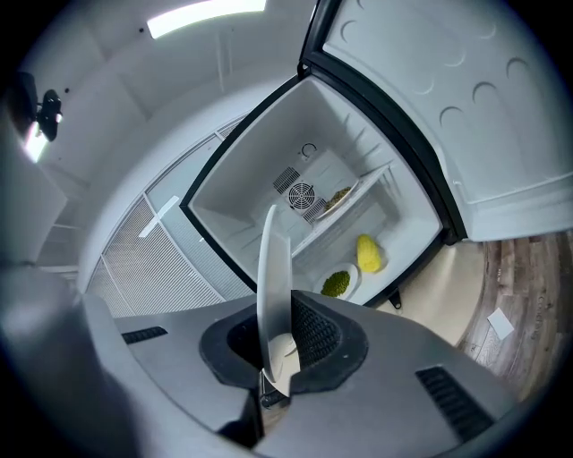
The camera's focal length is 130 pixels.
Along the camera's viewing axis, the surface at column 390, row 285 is 0.232 m out.
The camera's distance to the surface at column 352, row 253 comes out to 0.410 m.
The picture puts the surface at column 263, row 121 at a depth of 0.218 m.
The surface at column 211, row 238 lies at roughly 0.265 m from the camera.
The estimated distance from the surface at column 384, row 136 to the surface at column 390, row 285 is 0.292 m.
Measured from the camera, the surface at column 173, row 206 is 1.201 m away.
